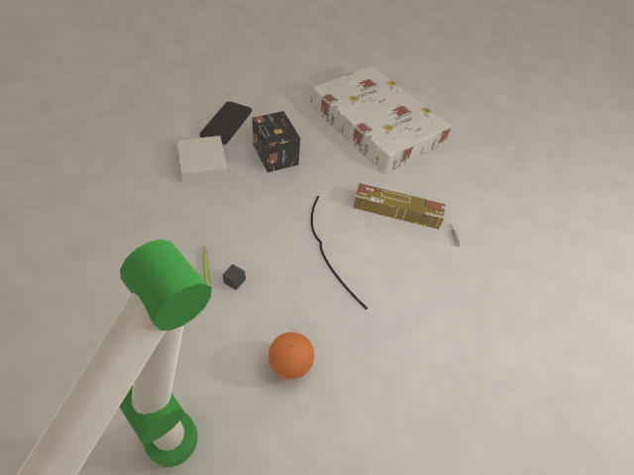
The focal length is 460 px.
Could you work out the distance between the box seen at (202, 159) and the cube seen at (234, 277)? Answer in inches. No need to be exact. Digits only. 13
Guess how far the phone seen at (226, 122) is from the lens. Answer in inches. No need to be exact. Digits only. 45
Where along the depth axis is the surface at (600, 45), counting from the camera? Answer in inches. No need to be exact. Digits only. 61
